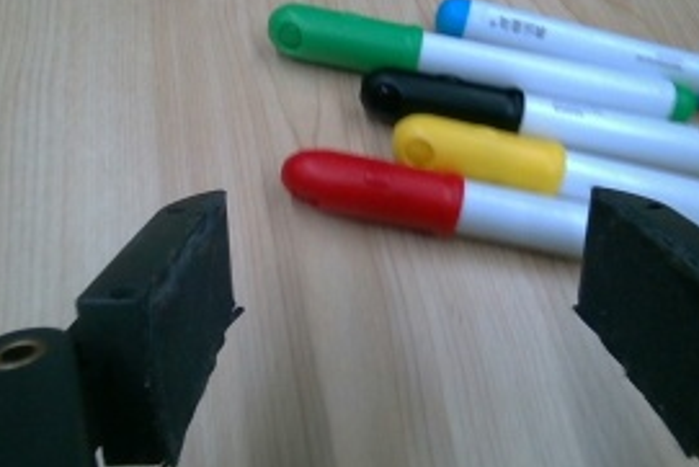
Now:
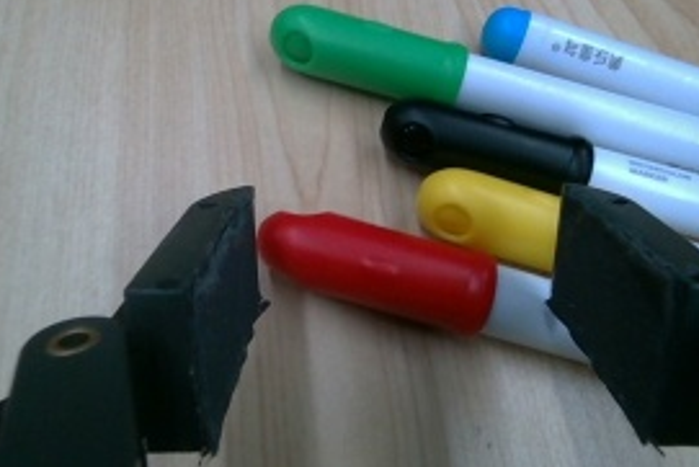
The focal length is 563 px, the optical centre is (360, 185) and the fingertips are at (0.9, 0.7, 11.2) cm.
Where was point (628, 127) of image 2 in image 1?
[553, 79]
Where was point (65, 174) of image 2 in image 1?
[116, 144]
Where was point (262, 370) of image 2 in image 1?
[284, 288]
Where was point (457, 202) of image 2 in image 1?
[422, 138]
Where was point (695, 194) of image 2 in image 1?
[607, 124]
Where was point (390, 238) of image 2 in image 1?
[374, 166]
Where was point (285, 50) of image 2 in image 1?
[280, 39]
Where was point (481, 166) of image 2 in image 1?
[437, 110]
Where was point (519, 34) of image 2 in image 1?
[463, 15]
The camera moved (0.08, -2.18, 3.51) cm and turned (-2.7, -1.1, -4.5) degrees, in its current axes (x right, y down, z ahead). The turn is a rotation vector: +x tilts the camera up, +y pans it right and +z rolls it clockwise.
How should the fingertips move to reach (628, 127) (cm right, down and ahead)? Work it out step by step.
Match in image 1: (553, 79)
Lens distortion: small
With the camera's turn undone = (553, 79) rotated by (2.7, 1.1, 4.5) degrees = (576, 67)
Disparity in y = 67 - 127 = -60 px
Pixels from centre = 67 - 185 = -118 px
Depth = (focal length * move down - pixels from centre * move ahead) / disparity = (563 * (-2.18) - (-118) * 3.51) / (-60) = (-1227.34 - (-414.18)) / (-60) = -813.16 / (-60) = 13.6 cm
Right of the camera = (x - centre x) * depth / focal length = (628 - 360) * 13.6 / 563 = 6.5 cm
Down from the camera = (y - centre y) * depth / focal length = (127 - 185) * 13.6 / 563 = -1.4 cm
From the fingertips = (right, down, depth) - fingertips = (6.5, -1.4, 13.6) - (0.9, 0.7, 11.2) = (5.6, -2.1, 2.4) cm
Between the fingers? no
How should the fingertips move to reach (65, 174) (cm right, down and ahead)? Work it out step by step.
Match in image 1: (116, 144)
Lens distortion: small
With the camera's turn undone = (116, 144) rotated by (2.7, 1.1, 4.5) degrees = (132, 99)
Disparity in y = 99 - 174 = -75 px
Pixels from centre = 99 - 185 = -86 px
Depth = (focal length * move down - pixels from centre * move ahead) / disparity = (563 * (-2.18) - (-86) * 3.51) / (-75) = (-1227.34 - (-301.86)) / (-75) = -925.48 / (-75) = 12.3 cm
Right of the camera = (x - centre x) * depth / focal length = (65 - 360) * 12.3 / 563 = -6.4 cm
Down from the camera = (y - centre y) * depth / focal length = (174 - 185) * 12.3 / 563 = -0.2 cm
From the fingertips = (right, down, depth) - fingertips = (-6.4, -0.2, 12.3) - (0.9, 0.7, 11.2) = (-7.3, -0.9, 1.1) cm
Between the fingers? no
